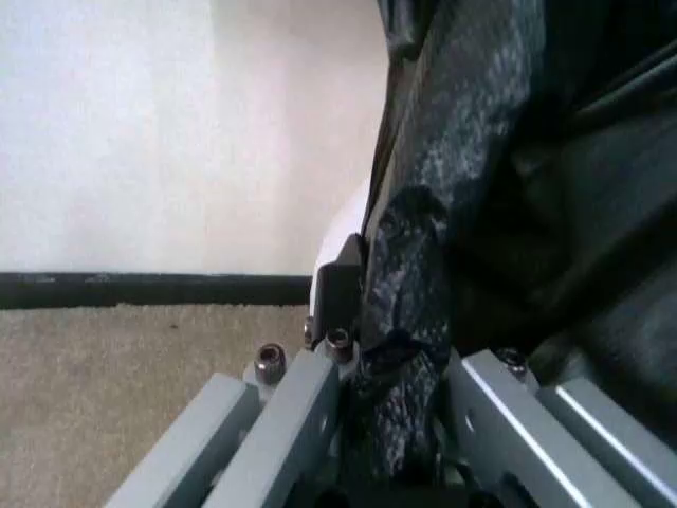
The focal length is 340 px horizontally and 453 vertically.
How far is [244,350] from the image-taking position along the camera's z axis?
528 millimetres

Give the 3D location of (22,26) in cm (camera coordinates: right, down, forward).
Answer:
(-26.5, -14.3, 28.6)

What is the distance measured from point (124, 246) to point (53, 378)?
15.6cm

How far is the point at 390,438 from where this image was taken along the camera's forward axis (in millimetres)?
81

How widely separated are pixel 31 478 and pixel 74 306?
172 mm

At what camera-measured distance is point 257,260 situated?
52.2cm

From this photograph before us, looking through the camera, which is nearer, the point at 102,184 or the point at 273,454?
the point at 273,454

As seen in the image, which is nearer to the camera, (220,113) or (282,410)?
(282,410)

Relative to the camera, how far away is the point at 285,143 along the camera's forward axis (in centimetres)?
40.6

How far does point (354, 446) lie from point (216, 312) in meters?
0.50

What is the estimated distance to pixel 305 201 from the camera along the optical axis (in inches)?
18.40

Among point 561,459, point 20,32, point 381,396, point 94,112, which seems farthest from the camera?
point 94,112

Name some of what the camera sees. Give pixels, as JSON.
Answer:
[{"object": "film", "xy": [407, 318]}]

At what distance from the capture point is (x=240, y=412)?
0.08 m

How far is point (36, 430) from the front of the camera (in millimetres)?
408

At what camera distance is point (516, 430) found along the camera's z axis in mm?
67

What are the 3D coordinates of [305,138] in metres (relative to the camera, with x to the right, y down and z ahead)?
(-0.039, -0.103, 0.407)

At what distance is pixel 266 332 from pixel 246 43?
33.4cm
